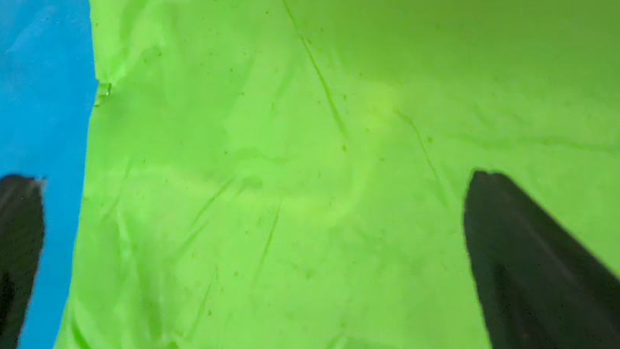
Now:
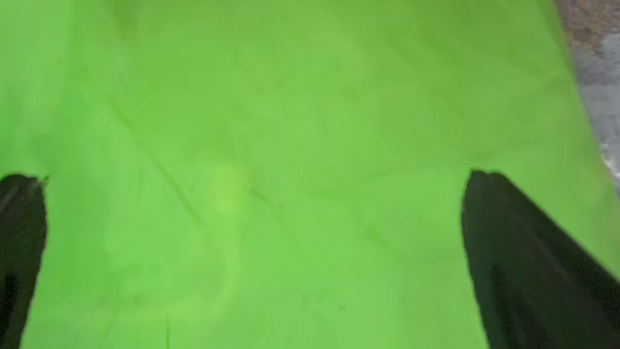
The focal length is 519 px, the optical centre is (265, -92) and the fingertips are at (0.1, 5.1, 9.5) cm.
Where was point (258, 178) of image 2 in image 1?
[413, 107]
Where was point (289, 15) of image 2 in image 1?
out of view
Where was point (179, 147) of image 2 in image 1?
[339, 55]
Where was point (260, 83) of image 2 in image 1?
[435, 21]
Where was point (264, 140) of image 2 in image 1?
[427, 75]
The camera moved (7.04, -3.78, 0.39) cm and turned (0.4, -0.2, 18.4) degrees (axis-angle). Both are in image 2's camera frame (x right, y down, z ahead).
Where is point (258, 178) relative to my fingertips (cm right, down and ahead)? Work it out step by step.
Match in image 1: (413, 107)
Lens distortion: small
With the camera's turn undone = (413, 107) rotated by (-0.4, 0.2, -18.4) degrees = (471, 54)
Disparity in x = 471 - 258 = 213 px
Pixels from centre = 471 - 265 = 206 px
Depth = (focal length · move right - pixels from centre · move ahead) / disparity = (519 · 7.04 - 206 · 0.39) / 213 = (3653.76 - 80.34) / 213 = 3573.42 / 213 = 16.8 cm
Right of the camera ≈ -0.2 cm
Down from the camera ≈ 8.2 cm
Offset = (right, down, depth) - fingertips = (-0.2, 8.2, 16.8) - (0.1, 5.1, 9.5) = (-0.3, 3.1, 7.3) cm
Between the fingers? no
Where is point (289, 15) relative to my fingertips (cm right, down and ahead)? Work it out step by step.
Match in image 1: out of view, so can't triangulate
Estimated depth ≈ 17.4 cm
Right of the camera ≈ 0.8 cm
Down from the camera ≈ 3.4 cm
Offset = (right, down, depth) - fingertips = (0.8, 3.4, 17.4) - (0.1, 5.1, 9.5) = (0.7, -1.7, 7.9) cm
Between the fingers? no
